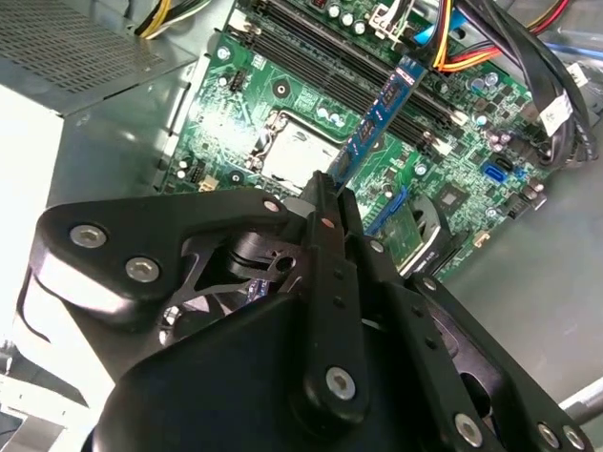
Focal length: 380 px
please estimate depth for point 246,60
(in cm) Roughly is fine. 25
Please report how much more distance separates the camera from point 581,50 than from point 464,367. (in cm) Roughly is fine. 7
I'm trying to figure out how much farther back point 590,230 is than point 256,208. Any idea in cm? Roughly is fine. 11
